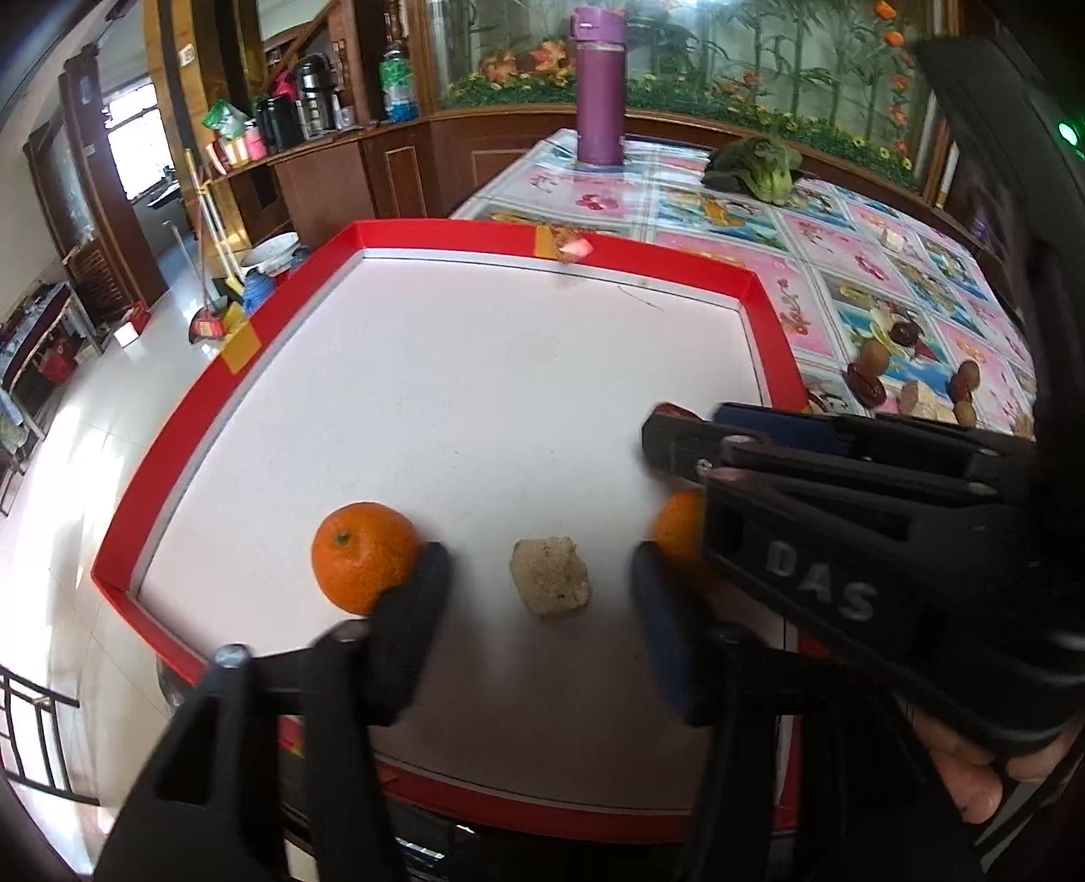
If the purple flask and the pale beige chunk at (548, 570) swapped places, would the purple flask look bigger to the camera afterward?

yes

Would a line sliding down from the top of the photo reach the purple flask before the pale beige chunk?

yes

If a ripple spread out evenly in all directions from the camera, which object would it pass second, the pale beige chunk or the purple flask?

the purple flask

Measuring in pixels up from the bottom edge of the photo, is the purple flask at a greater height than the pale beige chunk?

yes

